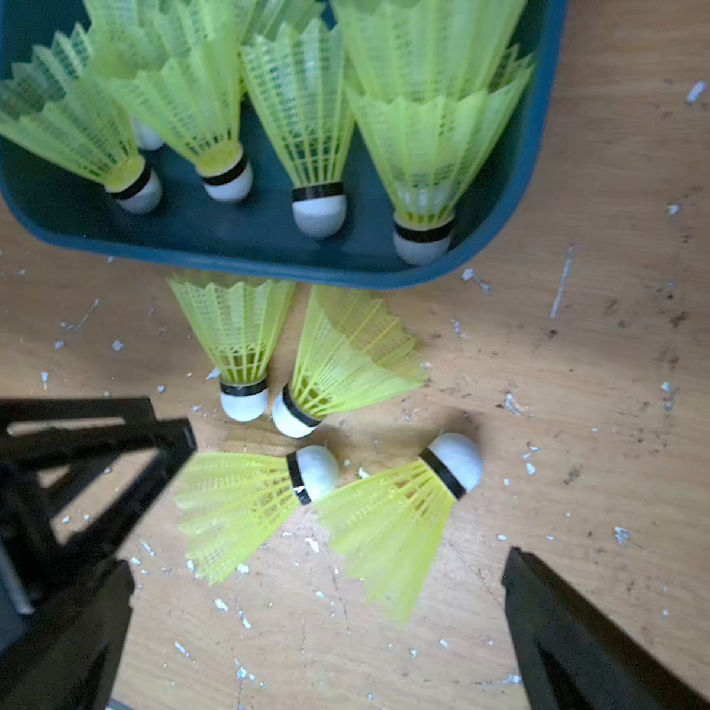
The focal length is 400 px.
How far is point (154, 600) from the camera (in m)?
0.261
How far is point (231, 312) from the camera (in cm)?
19.0
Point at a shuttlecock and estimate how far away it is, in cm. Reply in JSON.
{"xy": [239, 494], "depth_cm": 20.9}
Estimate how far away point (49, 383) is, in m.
0.276
